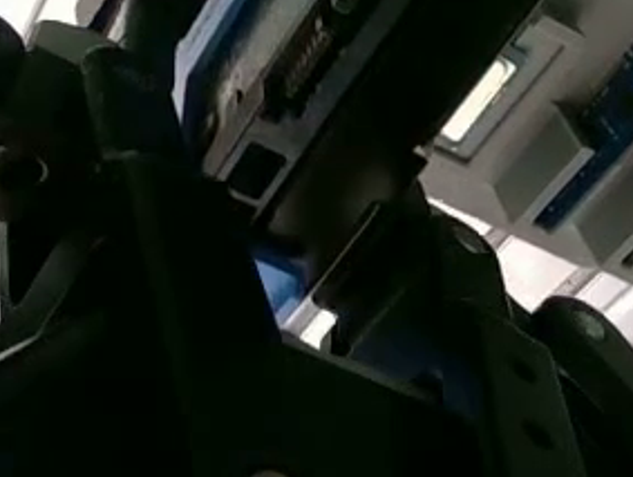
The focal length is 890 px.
Operator: Please compare the point at (72, 45) and the point at (244, 386) and say which is nearer to the camera.
Robot: The point at (244, 386).
Operator: depth of the point at (531, 408)
Robot: About 93 millimetres.
Operator: Estimate the distance between the camera and the point at (450, 384).
Robot: About 100 millimetres.
Operator: How much extra depth does the point at (354, 189) have over the point at (508, 469)?
Robot: About 32 millimetres.
Operator: Say the depth of the point at (52, 142).
Robot: About 102 millimetres.
